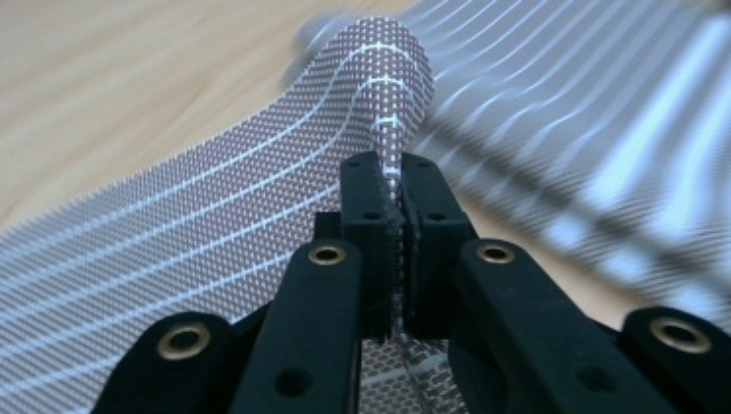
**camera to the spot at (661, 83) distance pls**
23.9 cm

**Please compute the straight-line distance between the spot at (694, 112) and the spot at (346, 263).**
23.6 cm

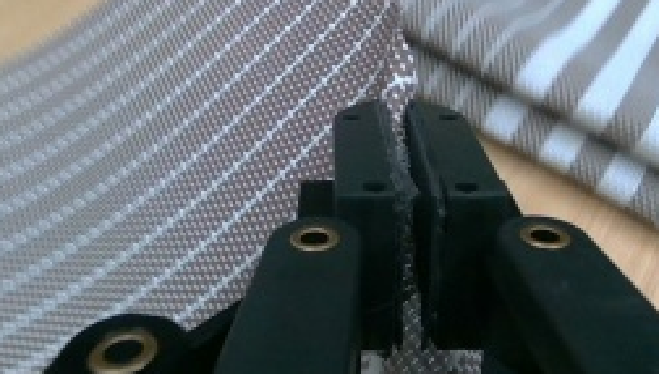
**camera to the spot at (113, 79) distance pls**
22.9 cm

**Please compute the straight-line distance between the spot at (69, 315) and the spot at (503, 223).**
14.7 cm

